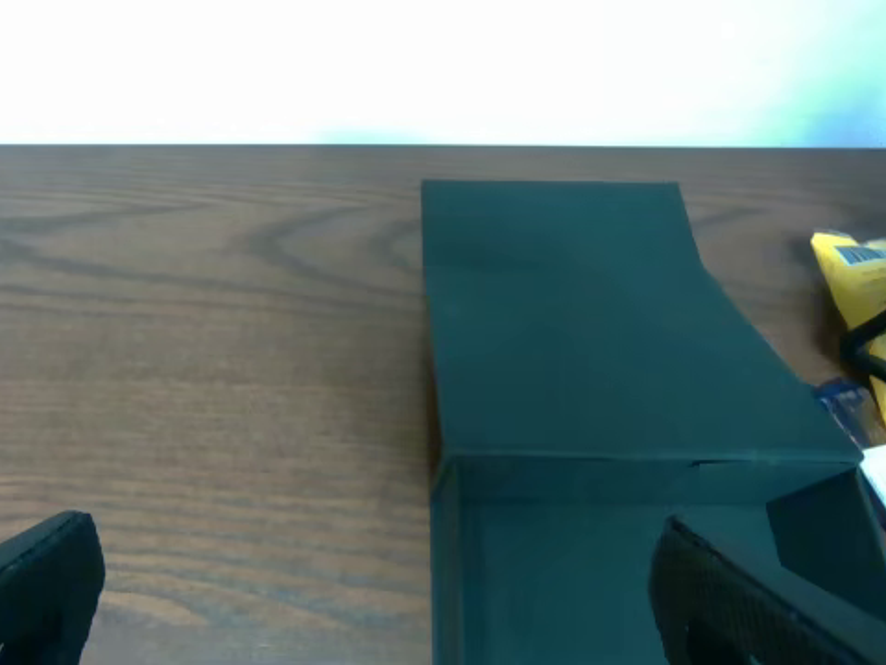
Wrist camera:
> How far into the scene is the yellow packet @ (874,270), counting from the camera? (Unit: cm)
Close to 38.0cm.
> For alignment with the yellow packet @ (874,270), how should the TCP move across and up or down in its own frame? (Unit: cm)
The alignment correction needed for the yellow packet @ (874,270) in the end effector's frame is 32.2cm to the right and 5.9cm down.
